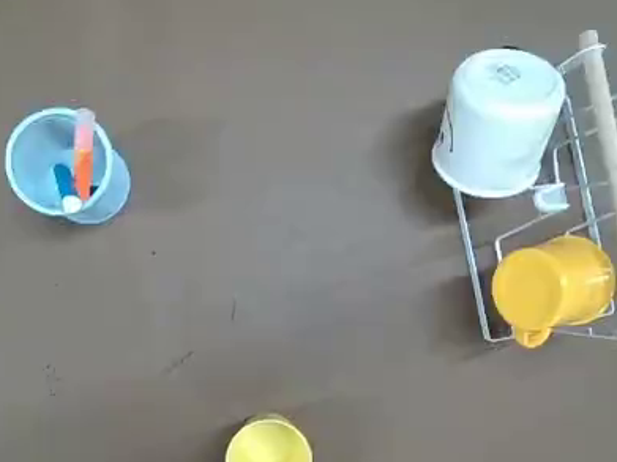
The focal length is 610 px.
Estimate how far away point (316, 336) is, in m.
0.618
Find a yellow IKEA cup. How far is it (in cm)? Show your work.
Position in the image: (554, 284)
Opposite edges: (499, 310), (610, 260)
Span in pixels = √((610 − 499)² + (310 − 260)²) = 122 px
Real span ≈ 9.4 cm
Depth = focal length × real span ÷ span in pixels = 610 × 9.4 ÷ 122 = 47.0 cm
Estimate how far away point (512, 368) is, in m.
0.624
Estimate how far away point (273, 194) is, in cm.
61.4
